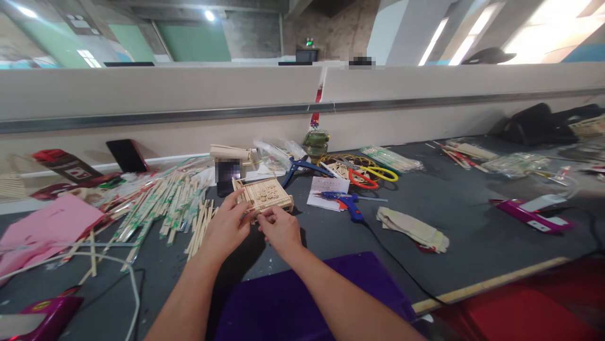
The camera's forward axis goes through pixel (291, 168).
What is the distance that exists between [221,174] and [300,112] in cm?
37.9

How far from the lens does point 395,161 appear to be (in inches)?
23.67

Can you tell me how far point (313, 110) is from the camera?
0.504 meters

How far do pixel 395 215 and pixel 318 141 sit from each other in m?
0.368

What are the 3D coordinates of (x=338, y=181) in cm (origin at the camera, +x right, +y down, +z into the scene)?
(13.6, 4.9, 43.6)

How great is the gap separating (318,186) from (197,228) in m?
0.347

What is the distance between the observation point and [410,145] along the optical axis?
31.39 inches

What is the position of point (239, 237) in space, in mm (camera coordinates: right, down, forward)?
(-91, 157, 257)

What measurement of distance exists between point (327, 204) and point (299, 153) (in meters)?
0.266

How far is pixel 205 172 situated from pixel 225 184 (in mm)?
166

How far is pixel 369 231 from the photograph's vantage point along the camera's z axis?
35.0cm

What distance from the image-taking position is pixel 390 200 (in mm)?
441

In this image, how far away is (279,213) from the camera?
31.0cm

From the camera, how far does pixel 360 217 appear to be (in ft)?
1.205

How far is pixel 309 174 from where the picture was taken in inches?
22.07

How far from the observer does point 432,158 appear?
648 millimetres

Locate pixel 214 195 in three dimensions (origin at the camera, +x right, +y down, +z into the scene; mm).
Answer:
(-243, 109, 467)

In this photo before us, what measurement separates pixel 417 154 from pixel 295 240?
75.1 centimetres
